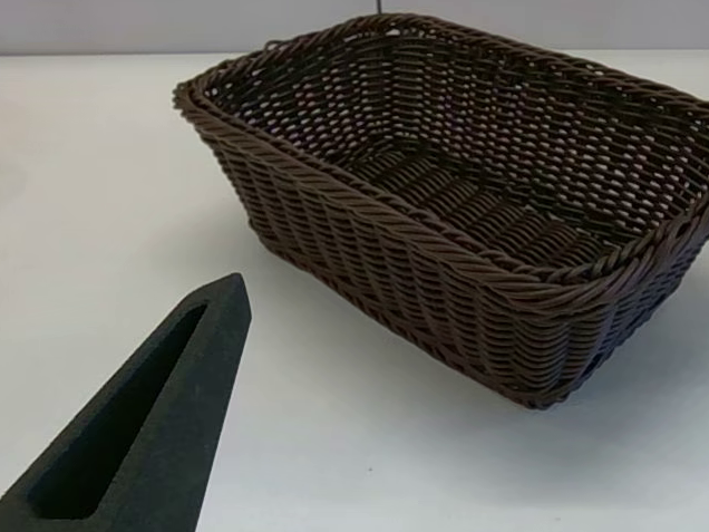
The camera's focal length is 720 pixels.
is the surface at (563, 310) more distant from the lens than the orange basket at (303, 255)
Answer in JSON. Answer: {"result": null}
Please compare the surface at (452, 528) and the surface at (362, 253) and say which is nearer to the camera. Answer in JSON. Answer: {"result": "surface at (452, 528)"}
depth from camera for the surface at (661, 511)
Report lengths in centimetres. Answer in JSON. Answer: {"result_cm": 32.3}
Estimate the distance from the camera to the dark brown basket at (476, 197). Report lengths in centimetres. Answer in JSON. Answer: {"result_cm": 53.5}
